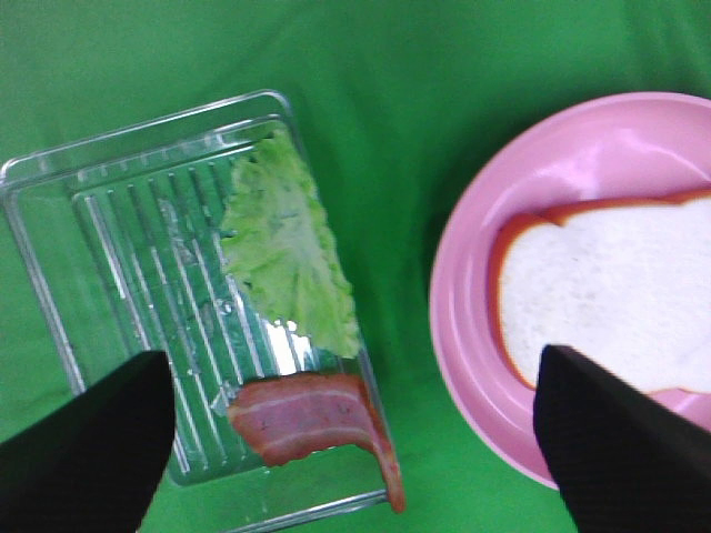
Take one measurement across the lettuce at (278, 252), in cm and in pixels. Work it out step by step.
Actual size: about 10.3 cm
Edge pixels: (244, 154), (308, 336)
Size in pixels = sqrt((308 - 244)^2 + (336 - 154)^2) = 193 px
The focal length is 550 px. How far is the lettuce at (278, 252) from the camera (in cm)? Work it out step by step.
Depth = focal length * actual size / size in pixels = 550 * 10.3 / 193 = 29.4 cm
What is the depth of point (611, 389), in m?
0.096
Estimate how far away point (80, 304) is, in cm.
29.9
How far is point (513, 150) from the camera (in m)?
0.263
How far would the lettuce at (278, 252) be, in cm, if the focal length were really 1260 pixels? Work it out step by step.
Depth = focal length * actual size / size in pixels = 1260 * 10.3 / 193 = 67.2 cm
